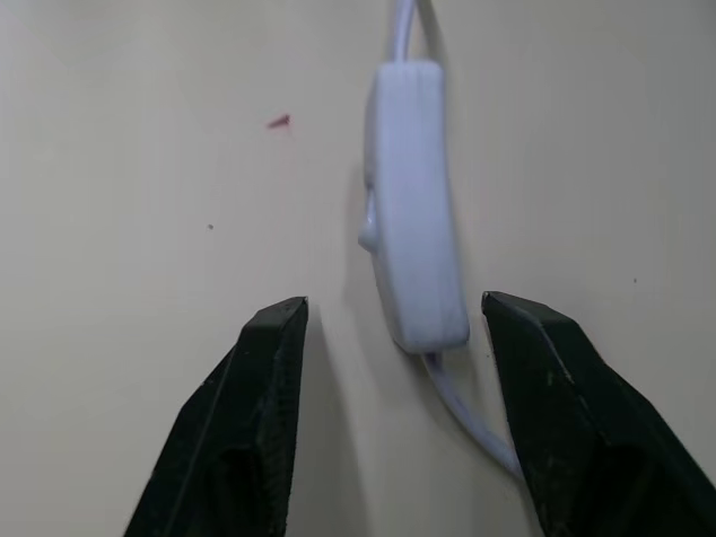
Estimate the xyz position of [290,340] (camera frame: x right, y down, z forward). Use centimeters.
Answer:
(-1.2, 1.3, 8.0)

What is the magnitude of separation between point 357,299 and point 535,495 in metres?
0.05

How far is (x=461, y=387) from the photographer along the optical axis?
10.1 centimetres

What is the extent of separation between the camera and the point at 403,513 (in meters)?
0.09

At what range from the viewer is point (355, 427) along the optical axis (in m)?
0.10

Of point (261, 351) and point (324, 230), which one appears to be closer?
point (261, 351)

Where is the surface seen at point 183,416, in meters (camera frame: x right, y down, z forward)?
(-0.026, 0.022, 0.066)

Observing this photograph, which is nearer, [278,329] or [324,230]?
[278,329]

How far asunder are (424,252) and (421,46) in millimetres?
73

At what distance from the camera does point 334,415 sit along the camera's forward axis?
99 mm

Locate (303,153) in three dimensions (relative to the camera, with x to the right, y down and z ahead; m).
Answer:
(-0.015, -0.031, 0.122)

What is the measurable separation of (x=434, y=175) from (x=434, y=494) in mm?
67

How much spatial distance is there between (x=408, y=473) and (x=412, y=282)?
0.04 meters

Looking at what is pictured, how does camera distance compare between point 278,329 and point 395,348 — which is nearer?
point 278,329

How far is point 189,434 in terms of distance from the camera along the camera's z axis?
2.47 inches

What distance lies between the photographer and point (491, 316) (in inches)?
3.61

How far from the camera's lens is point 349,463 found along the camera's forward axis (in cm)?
9.5

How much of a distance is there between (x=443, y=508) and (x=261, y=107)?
0.369 feet

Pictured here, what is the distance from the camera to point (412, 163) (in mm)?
94

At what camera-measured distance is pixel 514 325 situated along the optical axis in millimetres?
83

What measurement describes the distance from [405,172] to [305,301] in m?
0.04
